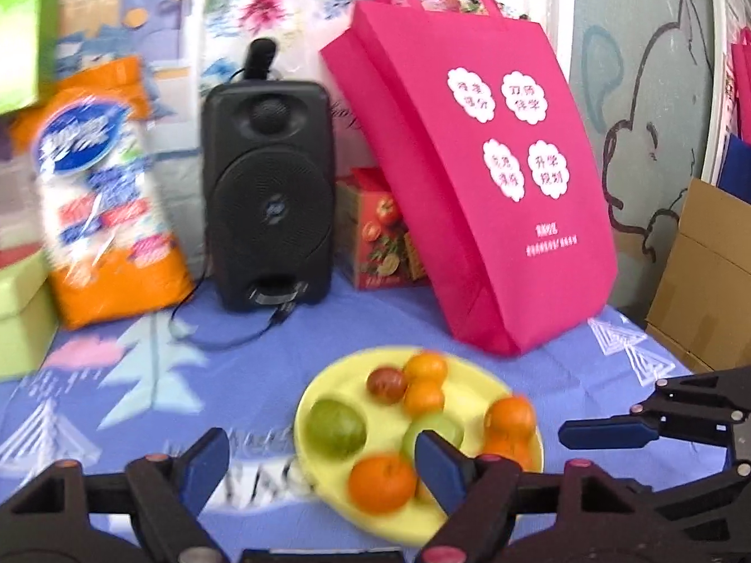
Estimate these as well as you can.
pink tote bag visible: true
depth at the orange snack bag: 35 centimeters
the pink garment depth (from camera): not in frame
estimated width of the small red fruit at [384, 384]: 3 centimeters
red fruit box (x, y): [380, 229]
